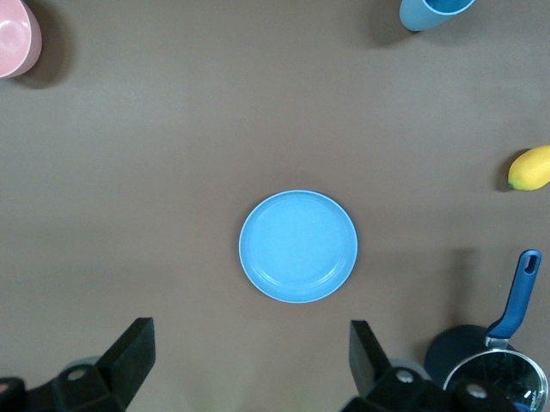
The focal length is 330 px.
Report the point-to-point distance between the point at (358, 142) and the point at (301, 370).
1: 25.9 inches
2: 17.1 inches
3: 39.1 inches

2

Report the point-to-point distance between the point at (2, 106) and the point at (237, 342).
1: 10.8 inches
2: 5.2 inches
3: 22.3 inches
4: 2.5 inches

3

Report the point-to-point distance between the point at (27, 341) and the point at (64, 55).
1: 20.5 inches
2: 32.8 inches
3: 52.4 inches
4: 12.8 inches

1

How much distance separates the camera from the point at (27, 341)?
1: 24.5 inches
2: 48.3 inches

1

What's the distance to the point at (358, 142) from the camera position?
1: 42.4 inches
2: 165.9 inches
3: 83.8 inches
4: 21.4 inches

4

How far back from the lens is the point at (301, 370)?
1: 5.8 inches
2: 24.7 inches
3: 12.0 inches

2

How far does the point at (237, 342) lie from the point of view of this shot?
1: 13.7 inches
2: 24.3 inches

2

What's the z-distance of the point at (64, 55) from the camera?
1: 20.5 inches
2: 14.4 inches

1

